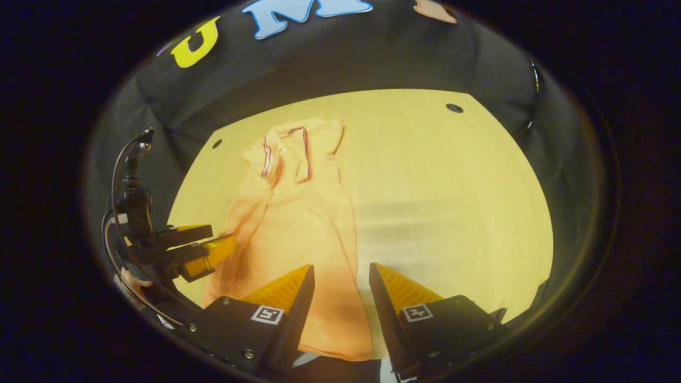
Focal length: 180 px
How far would I have to move to get from the surface at column 336, row 113 to the surface at column 470, row 181 in a straight line?
A. 1289 mm B. 2280 mm C. 412 mm D. 729 mm
C
How far would I have to move to get from the surface at column 403, row 77 to the surface at column 379, row 197 in a straight line?
A. 528 mm B. 148 mm C. 997 mm D. 279 mm
A
How far would I have to move to get from the surface at column 258, row 293 to the surface at column 465, row 241 in a straight line?
A. 1493 mm B. 477 mm C. 269 mm D. 844 mm
C
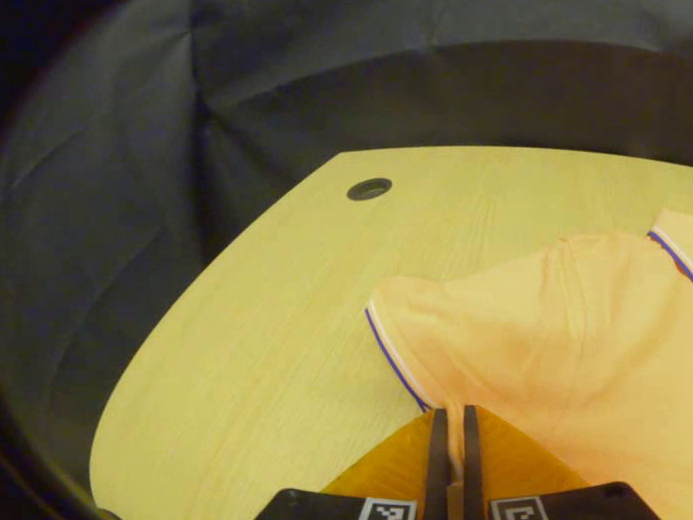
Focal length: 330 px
How far would I have to move to get from the surface at column 256, row 72 to the surface at column 265, row 66 in a straight line?
A. 31 mm B. 18 mm
A
How far would I have to move to get from the surface at column 327, row 449 to the surface at column 412, row 81 in a straight line?
A. 502 mm B. 996 mm C. 1977 mm
A
How far would I have to move to get from the surface at column 573, row 68 to the surface at column 451, row 62 in a straight line?
A. 95 mm B. 306 mm C. 171 mm
C
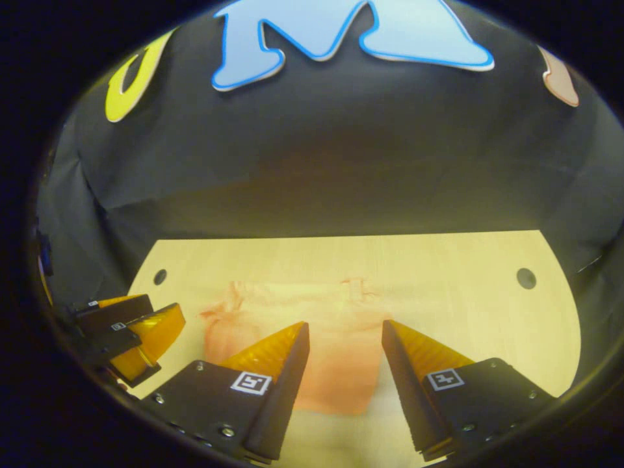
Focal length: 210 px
How far would I have to move to get from the surface at column 431, row 194 to the surface at column 182, row 312 in a straight line?
A. 1315 mm B. 620 mm C. 138 mm D. 292 mm
B
How far would I have to move to get from the surface at column 244, row 166 to the surface at column 274, row 273 in a straight line?
A. 260 mm B. 470 mm
A
How far would I have to move to get from the surface at column 424, row 181 to the surface at column 261, row 169 in a straight line?
A. 460 mm B. 123 mm C. 296 mm D. 191 mm
C
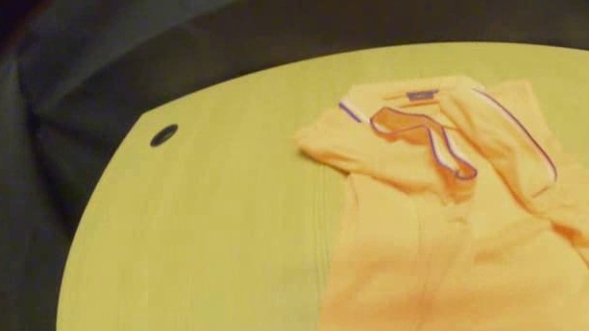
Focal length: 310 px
How far would I have to move to get from the surface at column 583, row 44 to the surface at column 563, row 215 in a straight line?
A. 330 mm B. 596 mm C. 182 mm D. 1078 mm
B
How far would I have to move to get from the surface at column 461, row 184 to the surface at column 263, row 26 in a straight line?
A. 493 mm B. 97 mm C. 287 mm D. 167 mm
A
How far would I have to move to get from the surface at column 527, row 213 to the surface at column 306, row 164 in a straight line?
A. 228 mm B. 460 mm C. 114 mm
A
